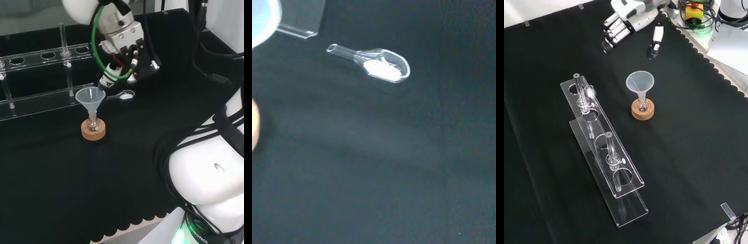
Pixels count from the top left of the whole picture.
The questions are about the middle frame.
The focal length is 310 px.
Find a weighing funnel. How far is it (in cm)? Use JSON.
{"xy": [381, 64], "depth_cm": 39.6}
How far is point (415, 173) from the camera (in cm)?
34.1
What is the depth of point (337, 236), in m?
0.289
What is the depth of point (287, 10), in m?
0.411
